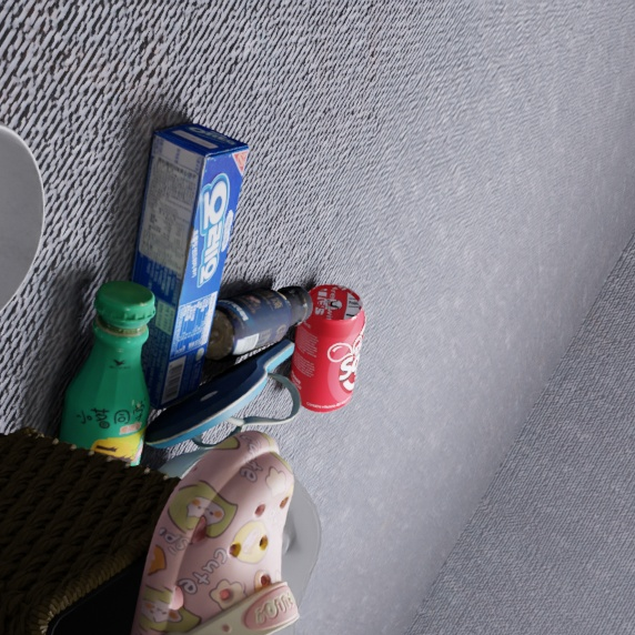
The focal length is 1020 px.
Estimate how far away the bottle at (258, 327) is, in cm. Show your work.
Edges: (209, 335), (312, 304)
True size: about 10.3 cm
Size in the image = sqrt((312 - 209)^2 + (335 - 304)^2) = 108 px
Depth = focal length * true size / size in the image = 1020 * 10.3 / 108 = 97.3 cm
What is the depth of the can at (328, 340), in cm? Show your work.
Edges: (334, 284), (315, 412)
True size: about 14.6 cm
Size in the image = sqrt((334 - 315)^2 + (412 - 284)^2) = 129 px
Depth = focal length * true size / size in the image = 1020 * 14.6 / 129 = 115.4 cm
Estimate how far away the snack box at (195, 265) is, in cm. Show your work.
Edges: (204, 127), (153, 406)
True size: about 22.6 cm
Size in the image = sqrt((204 - 153)^2 + (406 - 127)^2) = 284 px
Depth = focal length * true size / size in the image = 1020 * 22.6 / 284 = 81.2 cm
